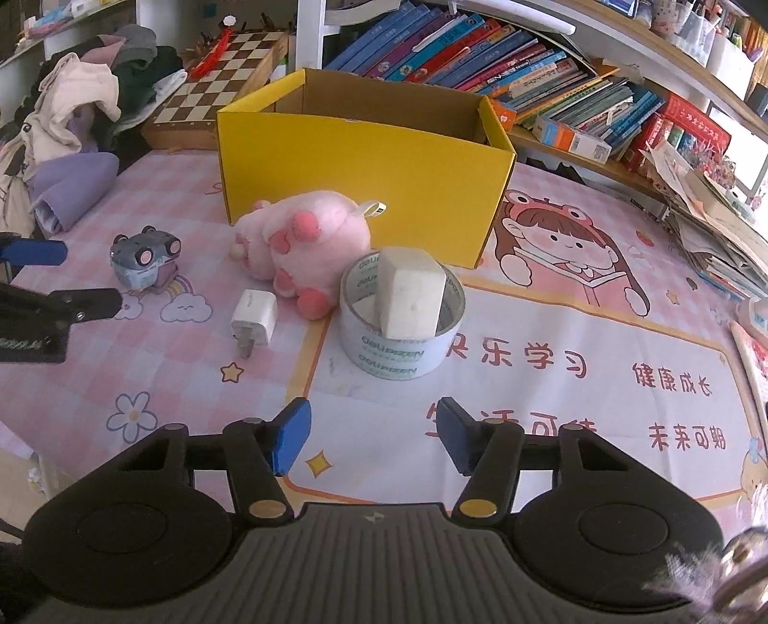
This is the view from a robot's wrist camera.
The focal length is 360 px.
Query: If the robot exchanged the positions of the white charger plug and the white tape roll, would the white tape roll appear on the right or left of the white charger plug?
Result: left
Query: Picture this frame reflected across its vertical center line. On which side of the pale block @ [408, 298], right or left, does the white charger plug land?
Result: right
